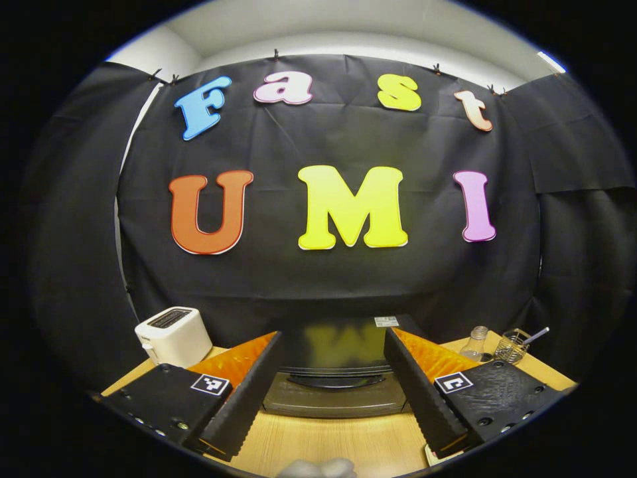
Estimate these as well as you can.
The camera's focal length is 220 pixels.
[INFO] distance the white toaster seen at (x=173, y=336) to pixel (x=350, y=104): 91.1 cm.
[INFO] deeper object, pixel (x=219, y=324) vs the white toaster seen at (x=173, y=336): Pixel (x=219, y=324).
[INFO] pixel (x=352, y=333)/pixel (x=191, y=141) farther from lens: Pixel (x=191, y=141).
